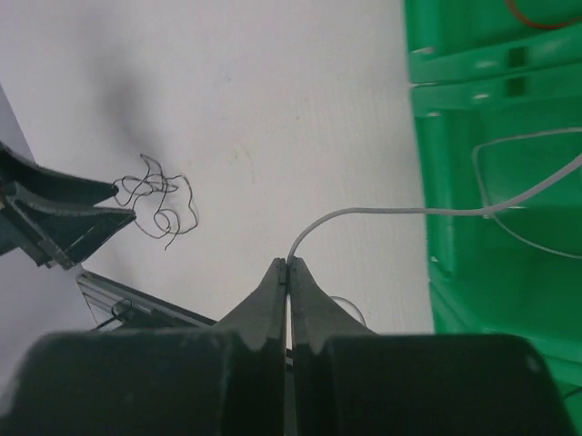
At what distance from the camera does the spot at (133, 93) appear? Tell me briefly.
Its depth is about 15.9 inches.
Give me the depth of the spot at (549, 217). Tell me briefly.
7.8 inches or so.
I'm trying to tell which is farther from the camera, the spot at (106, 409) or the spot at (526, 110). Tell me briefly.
The spot at (526, 110), by depth.
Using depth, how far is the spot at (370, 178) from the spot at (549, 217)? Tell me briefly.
Close to 4.4 inches.
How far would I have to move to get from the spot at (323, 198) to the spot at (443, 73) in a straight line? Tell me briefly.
Approximately 6.2 inches.
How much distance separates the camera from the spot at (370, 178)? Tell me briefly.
About 10.3 inches from the camera.
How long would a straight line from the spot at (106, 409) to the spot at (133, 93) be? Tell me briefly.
Straight line: 17.4 inches.
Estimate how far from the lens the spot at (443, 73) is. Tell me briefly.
Close to 5.9 inches.
